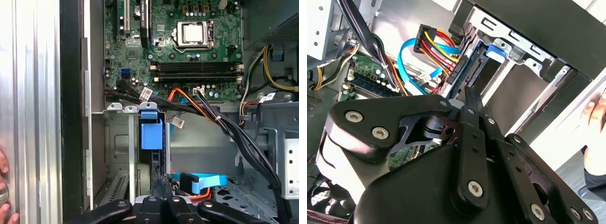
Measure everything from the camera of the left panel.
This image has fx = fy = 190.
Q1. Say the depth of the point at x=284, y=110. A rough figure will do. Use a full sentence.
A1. The camera's distance to the point at x=284, y=110 comes out to 223 millimeters.

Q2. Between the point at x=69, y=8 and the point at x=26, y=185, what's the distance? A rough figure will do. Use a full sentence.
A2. Going straight from the point at x=69, y=8 to the point at x=26, y=185 covers 330 millimeters.

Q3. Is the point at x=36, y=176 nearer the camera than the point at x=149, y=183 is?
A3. no

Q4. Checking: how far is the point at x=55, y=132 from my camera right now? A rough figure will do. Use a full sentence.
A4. The point at x=55, y=132 lies at roughly 344 millimeters from the camera.

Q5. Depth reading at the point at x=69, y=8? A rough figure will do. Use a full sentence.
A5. The camera sees the point at x=69, y=8 at a depth of 170 millimeters.

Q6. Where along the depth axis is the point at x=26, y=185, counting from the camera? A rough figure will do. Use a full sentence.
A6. The z-distance from the camera to the point at x=26, y=185 is 343 millimeters.

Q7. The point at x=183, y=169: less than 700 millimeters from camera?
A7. yes

